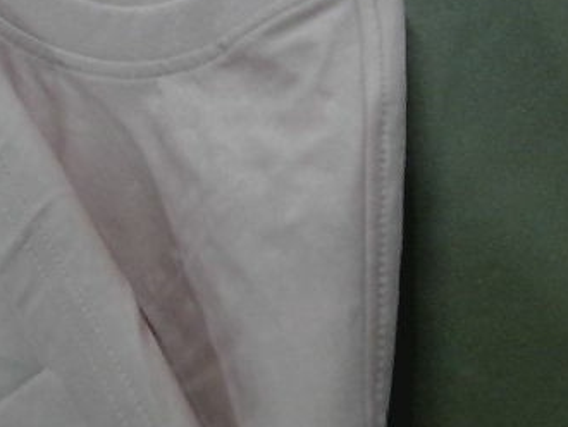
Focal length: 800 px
- Using depth, how far is the spot at <351, 111> from the spot at <6, 190>?
- 9.5 cm
- When you look at this picture and think about how far things are from the camera, which would you say is nearer, the spot at <257, 109> or the spot at <364, 386>?
- the spot at <364, 386>
- Check whether the distance from the camera to the spot at <362, 274> exceeds 14 cm. Reply YES or NO.
- YES
- How far into the scene is the spot at <6, 190>, counting from the camera?
- 21.3 cm
- How far away from the viewer does the spot at <351, 111> sit?
- 20.2 cm
